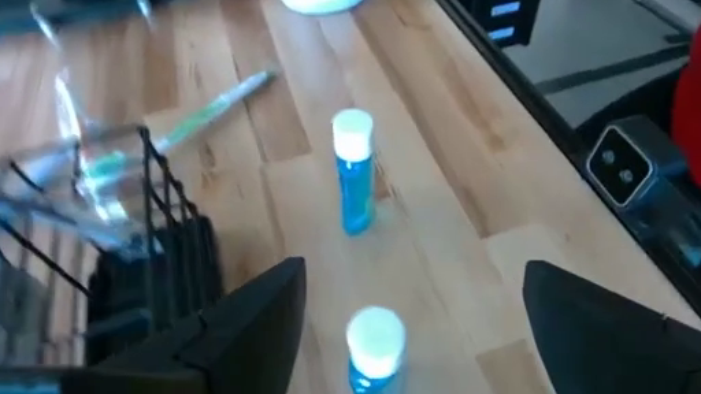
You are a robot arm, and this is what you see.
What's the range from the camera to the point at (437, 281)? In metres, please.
0.283 metres
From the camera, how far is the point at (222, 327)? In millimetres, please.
71 millimetres
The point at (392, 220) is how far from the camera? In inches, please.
12.4 inches
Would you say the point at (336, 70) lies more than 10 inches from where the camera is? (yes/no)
Yes
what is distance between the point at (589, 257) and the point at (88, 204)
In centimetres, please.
36.4 centimetres
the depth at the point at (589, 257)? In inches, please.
11.1 inches
